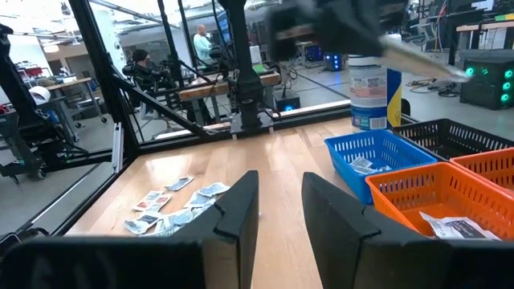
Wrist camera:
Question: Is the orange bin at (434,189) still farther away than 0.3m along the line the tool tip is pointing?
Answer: No.

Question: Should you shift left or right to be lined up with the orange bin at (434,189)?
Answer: right

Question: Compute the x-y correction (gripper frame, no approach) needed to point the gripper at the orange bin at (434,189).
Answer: 0.239m to the right, 0.129m down.

